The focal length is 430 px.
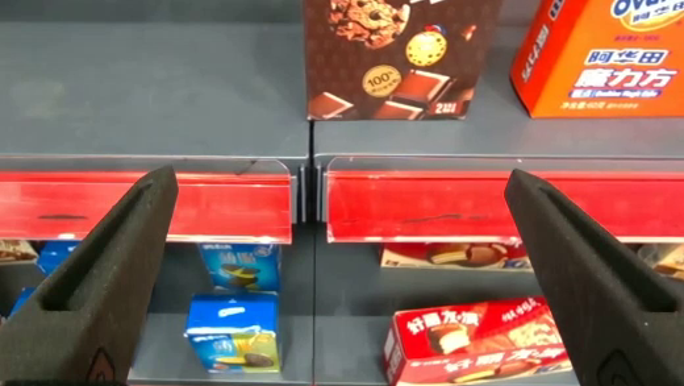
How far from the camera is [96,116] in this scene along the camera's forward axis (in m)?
0.24

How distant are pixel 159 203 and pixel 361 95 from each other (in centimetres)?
14.7

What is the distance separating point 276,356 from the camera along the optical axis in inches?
18.58

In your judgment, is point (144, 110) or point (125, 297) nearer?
point (125, 297)

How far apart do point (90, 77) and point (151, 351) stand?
36.3 centimetres

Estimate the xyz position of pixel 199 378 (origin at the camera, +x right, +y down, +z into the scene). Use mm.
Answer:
(-166, 215, 486)

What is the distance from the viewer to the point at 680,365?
0.07m

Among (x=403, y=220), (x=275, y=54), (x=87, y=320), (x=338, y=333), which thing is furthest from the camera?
(x=338, y=333)

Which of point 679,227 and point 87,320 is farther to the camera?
point 679,227

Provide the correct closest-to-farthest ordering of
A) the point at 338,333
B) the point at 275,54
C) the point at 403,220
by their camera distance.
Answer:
1. the point at 403,220
2. the point at 275,54
3. the point at 338,333

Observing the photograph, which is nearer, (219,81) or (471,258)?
(219,81)

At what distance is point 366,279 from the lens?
59.8cm

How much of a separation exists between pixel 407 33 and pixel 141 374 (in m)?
0.48

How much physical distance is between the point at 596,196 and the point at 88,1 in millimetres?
366

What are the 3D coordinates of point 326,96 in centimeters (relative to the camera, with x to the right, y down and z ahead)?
(-0.9, -5.1, 23.0)

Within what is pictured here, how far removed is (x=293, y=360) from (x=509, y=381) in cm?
25.5

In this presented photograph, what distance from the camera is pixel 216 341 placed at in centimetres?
42.7

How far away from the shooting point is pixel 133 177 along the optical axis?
0.717 ft

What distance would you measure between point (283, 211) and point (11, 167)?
0.490ft

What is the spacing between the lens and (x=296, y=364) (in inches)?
20.67

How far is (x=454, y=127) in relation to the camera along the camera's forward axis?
24.4 centimetres

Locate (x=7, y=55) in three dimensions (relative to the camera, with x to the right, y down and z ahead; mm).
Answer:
(-224, -92, 271)

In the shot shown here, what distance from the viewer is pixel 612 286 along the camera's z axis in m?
0.09
